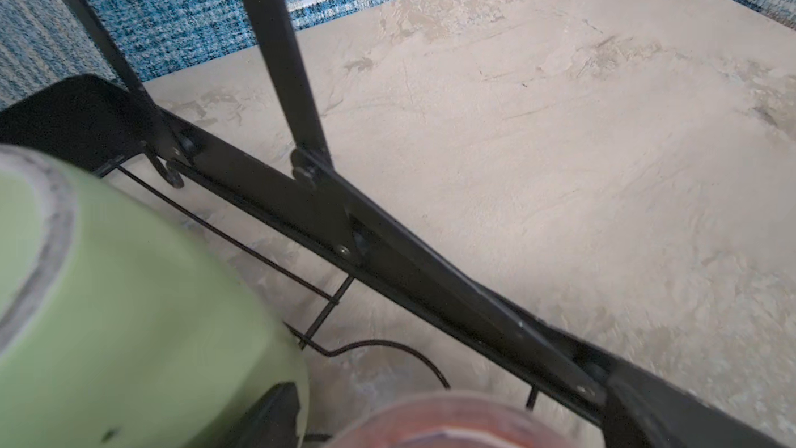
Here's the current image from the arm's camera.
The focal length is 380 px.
Starting from the current fingertip position, how should the arm move in the gripper frame to reach the pale-green ceramic mug at pixel (72, 330), in centimeters? Round it. -> Left: 6 centimetres, up: 4 centimetres, back: 2 centimetres
